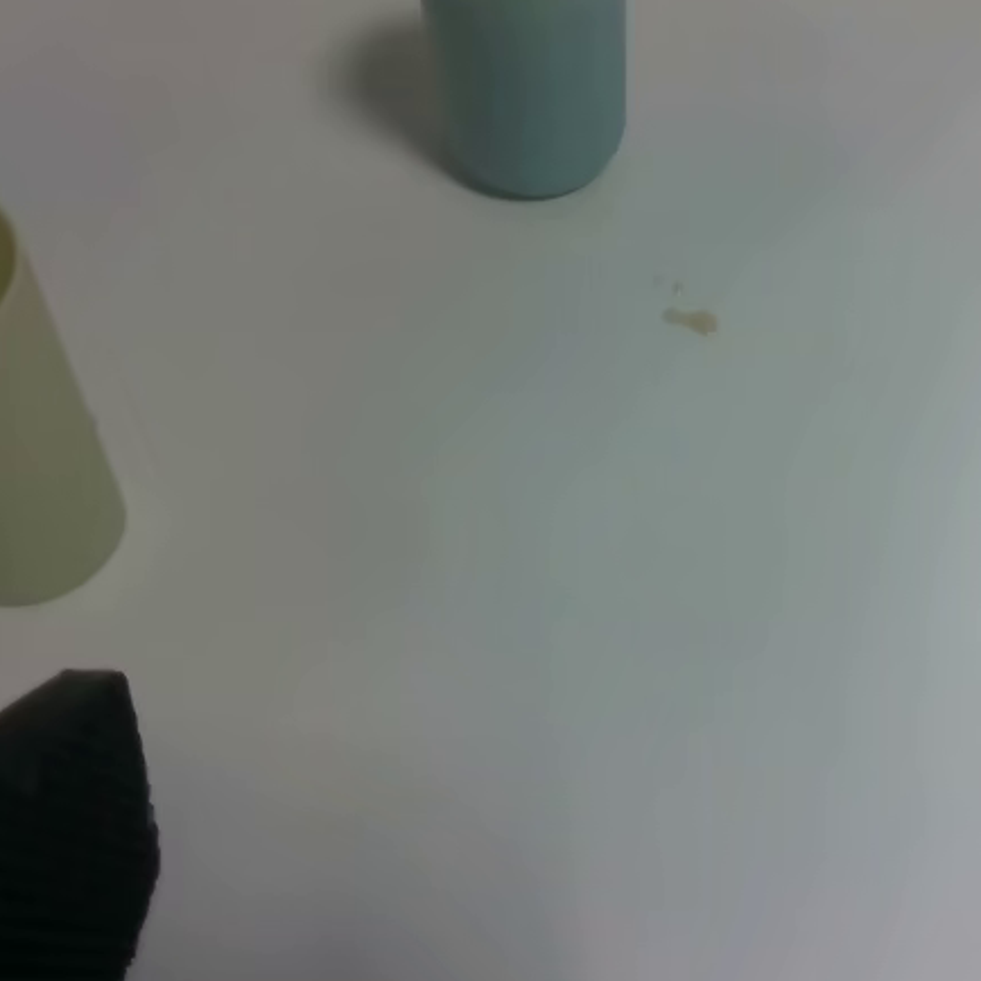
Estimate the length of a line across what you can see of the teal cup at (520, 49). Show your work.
Physical size ≈ 6.4 cm
Opposite edges: (432, 49), (627, 49)
Apparent size = 627 − 432 = 195 px
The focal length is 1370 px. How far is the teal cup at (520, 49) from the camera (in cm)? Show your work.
Depth = focal length × physical size / apparent size = 1370 × 6.4 / 195 = 45.0 cm
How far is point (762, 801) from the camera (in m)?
0.361
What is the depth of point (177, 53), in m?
0.534
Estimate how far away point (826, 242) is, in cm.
48.9
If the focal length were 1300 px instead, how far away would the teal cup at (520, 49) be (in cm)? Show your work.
Depth = focal length × physical size / apparent size = 1300 × 6.4 / 195 = 42.7 cm
